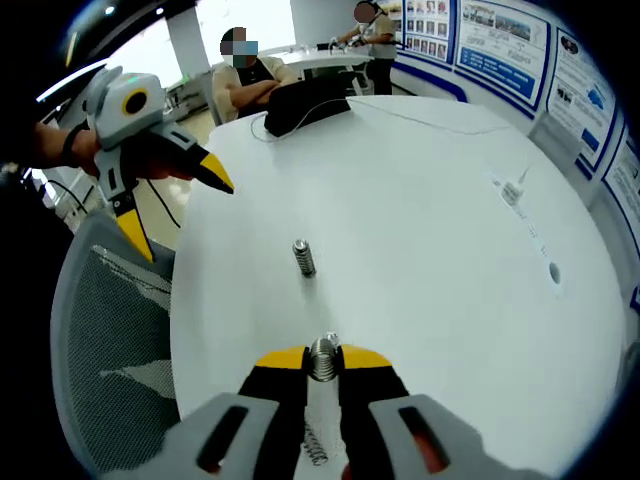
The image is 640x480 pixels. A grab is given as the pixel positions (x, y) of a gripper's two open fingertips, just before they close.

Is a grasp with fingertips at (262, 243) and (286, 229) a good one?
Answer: No

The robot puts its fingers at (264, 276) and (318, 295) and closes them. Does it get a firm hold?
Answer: No

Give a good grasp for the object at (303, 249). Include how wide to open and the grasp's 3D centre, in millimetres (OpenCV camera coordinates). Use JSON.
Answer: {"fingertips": [[298, 275], [312, 248]], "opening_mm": 33, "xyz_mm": [-19, 14, 212]}

